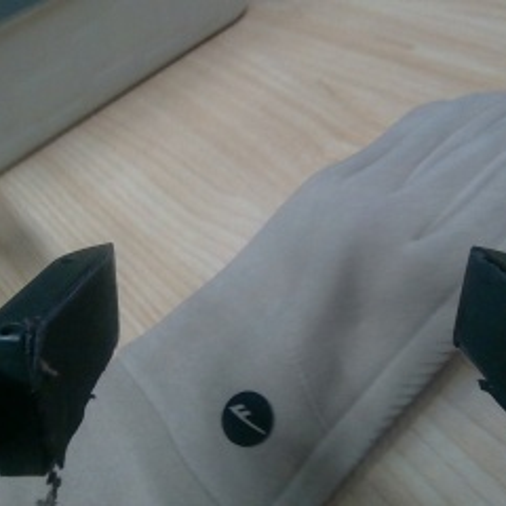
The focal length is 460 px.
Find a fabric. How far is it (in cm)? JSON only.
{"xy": [315, 329], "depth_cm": 14.9}
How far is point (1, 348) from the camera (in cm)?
6.4
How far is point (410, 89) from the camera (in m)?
0.254
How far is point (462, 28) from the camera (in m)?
0.280
